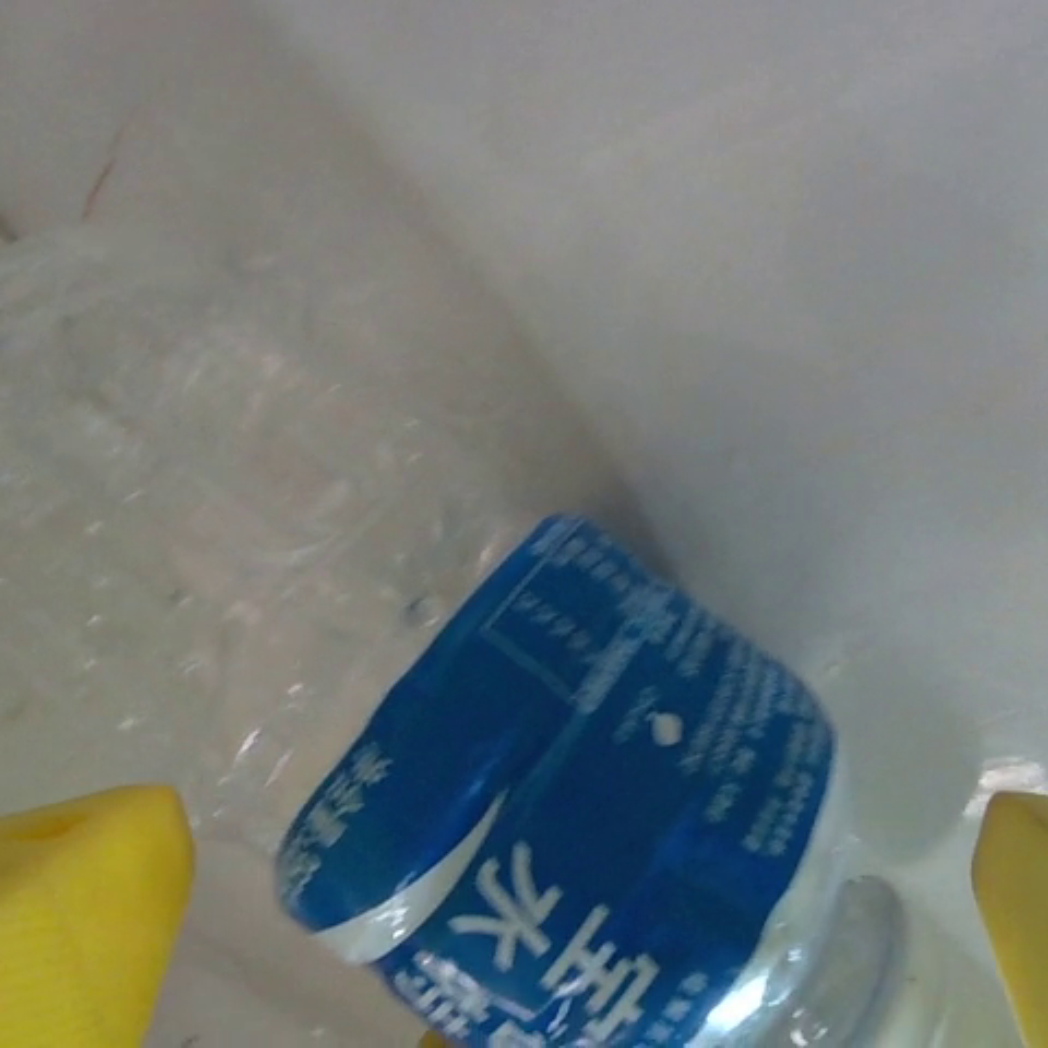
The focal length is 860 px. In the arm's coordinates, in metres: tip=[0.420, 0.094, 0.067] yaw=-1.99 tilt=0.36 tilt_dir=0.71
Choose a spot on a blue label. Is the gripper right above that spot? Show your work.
Blue label: at (577, 811)
Going straight down, the gripper lands at: (584, 830)
Gap right in the picture ≈ 0.002 m
Gap up in the picture ≈ 0.008 m
Picture right, in the arm's axes = (cos(yaw), sin(yaw)) = (cos(-1.99), sin(-1.99)) = (-0.407, -0.913)
Picture up, in the arm's axes = (-sin(yaw), cos(yaw)) = (0.913, -0.407)
Move = gap right · picture right + gap up · picture up = 0.002 · (-0.407, -0.913) + 0.008 · (0.913, -0.407) = (0.006, -0.005) m
Target = tip + move = (0.420, 0.094) + (0.006, -0.005) = (0.426, 0.089) m
Length of the move = √(0.006² + (-0.005)²) = 0.008 m
Lined up (within 0.02 m)? 0.008 < 0.02, so yes
